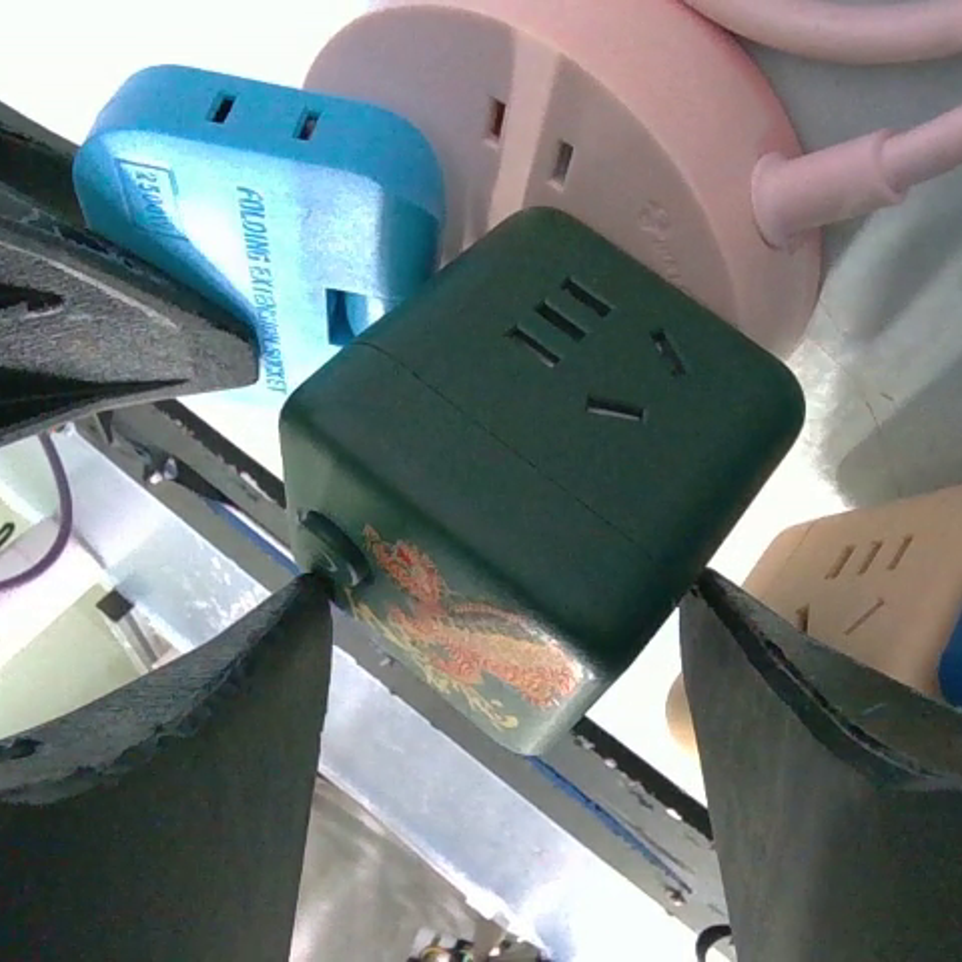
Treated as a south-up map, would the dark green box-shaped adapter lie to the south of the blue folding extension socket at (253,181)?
No
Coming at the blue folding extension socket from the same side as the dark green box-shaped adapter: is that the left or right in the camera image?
Right
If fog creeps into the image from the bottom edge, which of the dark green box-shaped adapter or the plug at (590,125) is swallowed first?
The dark green box-shaped adapter
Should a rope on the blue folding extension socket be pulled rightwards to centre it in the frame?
Yes
